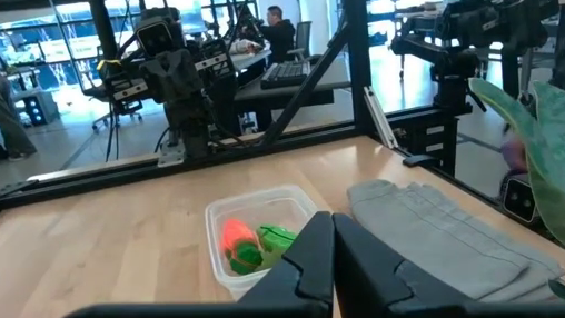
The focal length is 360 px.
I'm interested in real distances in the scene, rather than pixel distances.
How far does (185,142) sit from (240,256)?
0.412m

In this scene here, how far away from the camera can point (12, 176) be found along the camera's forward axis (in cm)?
353.7

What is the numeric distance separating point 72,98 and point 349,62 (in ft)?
15.683

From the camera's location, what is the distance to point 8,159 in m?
4.037

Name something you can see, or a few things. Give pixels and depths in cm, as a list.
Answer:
- tupperware [260, 197]: 45.8 cm

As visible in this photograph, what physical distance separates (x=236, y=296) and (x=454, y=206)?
0.926 feet

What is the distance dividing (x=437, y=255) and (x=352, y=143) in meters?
0.416

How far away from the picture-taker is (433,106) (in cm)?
84.4

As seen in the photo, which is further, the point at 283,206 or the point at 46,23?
the point at 46,23

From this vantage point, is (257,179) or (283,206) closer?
(283,206)

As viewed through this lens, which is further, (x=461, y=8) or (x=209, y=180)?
(x=461, y=8)

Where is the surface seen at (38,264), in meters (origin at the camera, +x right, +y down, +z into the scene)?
(-0.318, 0.138, 0.480)

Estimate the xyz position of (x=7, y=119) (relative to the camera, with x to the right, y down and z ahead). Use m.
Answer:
(-2.706, -0.386, 3.676)

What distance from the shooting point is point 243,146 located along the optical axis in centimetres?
75.8

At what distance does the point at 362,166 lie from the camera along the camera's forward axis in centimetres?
62.5

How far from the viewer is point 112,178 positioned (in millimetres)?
699

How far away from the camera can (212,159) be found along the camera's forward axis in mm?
733

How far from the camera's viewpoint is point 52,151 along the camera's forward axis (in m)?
4.153
